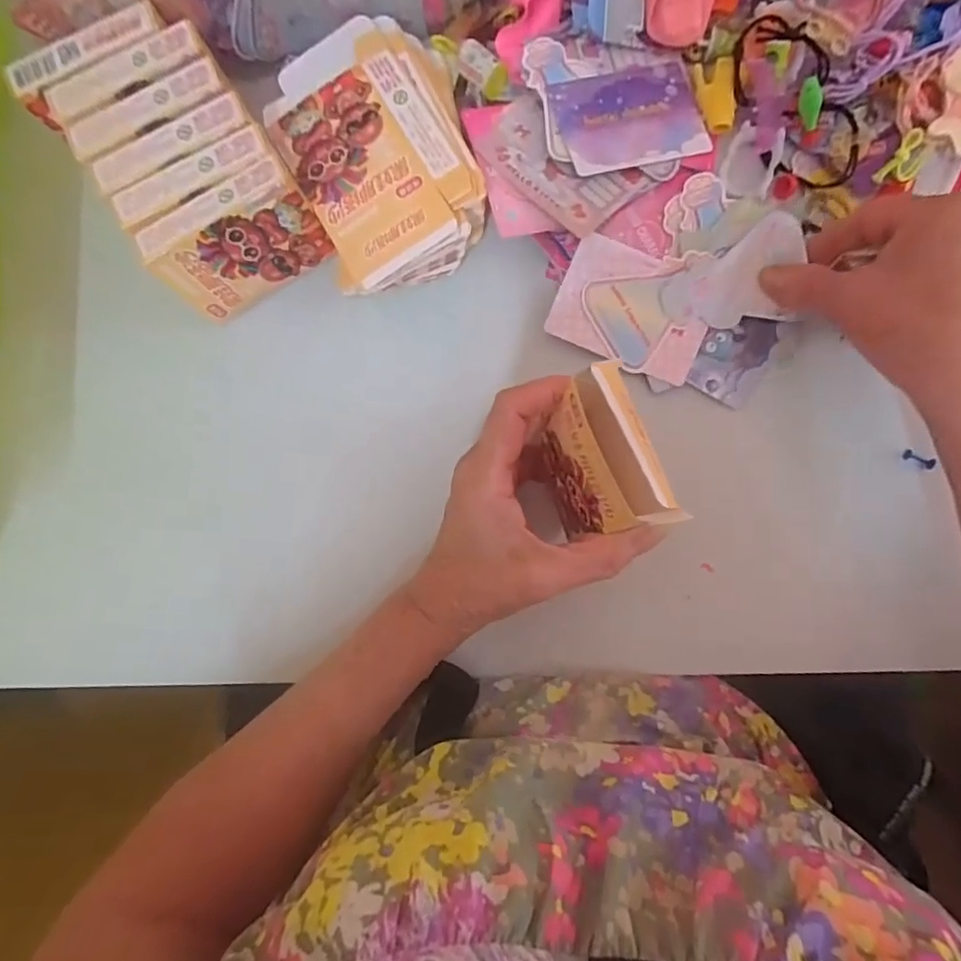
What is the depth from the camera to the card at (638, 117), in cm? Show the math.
Opposite edges: (545, 121), (691, 88)
Real span across the view ~ 8.8 cm
Apparent span = sqrt((691 - 545)**2 + (121 - 88)**2) = 150 px
Focal length ~ 570 px
Depth = focal length * real span / apparent span = 570 * 8.8 / 150 = 33.4 cm
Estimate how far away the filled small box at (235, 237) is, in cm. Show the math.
Opposite edges: (154, 274), (298, 188)
Real span across the view ~ 9.5 cm
Apparent span = sqrt((298 - 154)**2 + (274 - 188)**2) = 168 px
Depth = focal length * real span / apparent span = 570 * 9.5 / 168 = 32.2 cm
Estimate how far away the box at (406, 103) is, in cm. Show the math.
Opposite edges: (278, 76), (484, 213)
Real span across the view ~ 13.9 cm
Apparent span = sqrt((484 - 278)**2 + (213 - 76)**2) = 247 px
Depth = focal length * real span / apparent span = 570 * 13.9 / 247 = 32.1 cm
